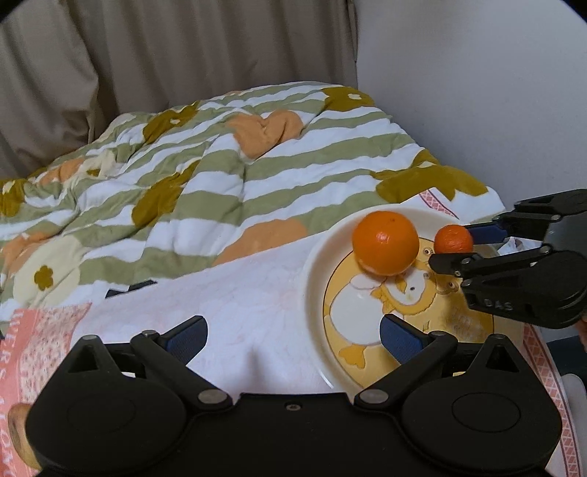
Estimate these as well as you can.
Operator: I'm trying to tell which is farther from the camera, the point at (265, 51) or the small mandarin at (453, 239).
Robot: The point at (265, 51).
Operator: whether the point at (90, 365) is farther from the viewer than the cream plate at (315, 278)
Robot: No.
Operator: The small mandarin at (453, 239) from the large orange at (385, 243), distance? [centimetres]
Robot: Roughly 5.8 centimetres.
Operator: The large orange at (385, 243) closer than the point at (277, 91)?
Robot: Yes.
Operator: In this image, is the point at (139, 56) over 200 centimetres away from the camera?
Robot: No.
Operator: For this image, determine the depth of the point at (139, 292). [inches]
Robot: Roughly 11.1 inches.
